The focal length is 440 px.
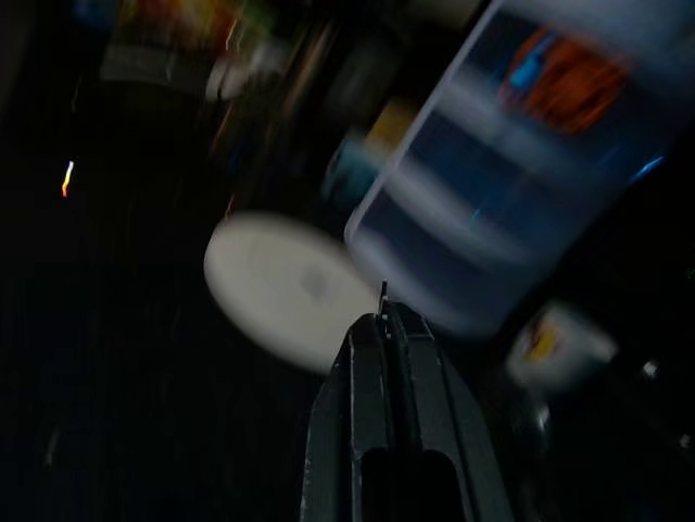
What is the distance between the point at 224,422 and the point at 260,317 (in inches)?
3.97

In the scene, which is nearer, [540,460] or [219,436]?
[219,436]

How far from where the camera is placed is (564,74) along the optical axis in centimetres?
40.9

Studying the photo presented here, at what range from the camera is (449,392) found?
2.98 inches

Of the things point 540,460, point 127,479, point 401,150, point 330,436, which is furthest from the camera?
point 401,150

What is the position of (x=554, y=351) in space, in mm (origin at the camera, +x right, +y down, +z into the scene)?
(214, 101, 448)

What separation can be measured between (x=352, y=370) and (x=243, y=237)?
342mm

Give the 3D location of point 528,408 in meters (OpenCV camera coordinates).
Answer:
(0.182, 0.154, 0.435)

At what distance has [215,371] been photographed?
0.261m

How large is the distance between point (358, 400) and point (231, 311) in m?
0.253

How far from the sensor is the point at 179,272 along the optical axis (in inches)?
12.46

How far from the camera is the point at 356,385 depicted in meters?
0.078

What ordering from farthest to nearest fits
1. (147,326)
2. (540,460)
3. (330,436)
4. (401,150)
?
1. (401,150)
2. (540,460)
3. (147,326)
4. (330,436)

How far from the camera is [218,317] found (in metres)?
0.302

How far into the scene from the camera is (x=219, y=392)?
251 mm

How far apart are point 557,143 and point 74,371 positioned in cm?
43.8

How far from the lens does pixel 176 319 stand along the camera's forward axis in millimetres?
277

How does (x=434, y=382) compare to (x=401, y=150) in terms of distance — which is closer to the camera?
(x=434, y=382)

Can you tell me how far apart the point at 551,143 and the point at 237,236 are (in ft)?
1.047

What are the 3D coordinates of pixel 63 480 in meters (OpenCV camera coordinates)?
(-0.112, 0.090, 0.175)

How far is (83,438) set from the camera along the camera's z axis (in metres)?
0.190

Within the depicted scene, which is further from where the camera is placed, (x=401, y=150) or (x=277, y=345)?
(x=401, y=150)

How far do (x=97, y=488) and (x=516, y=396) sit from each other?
0.388m
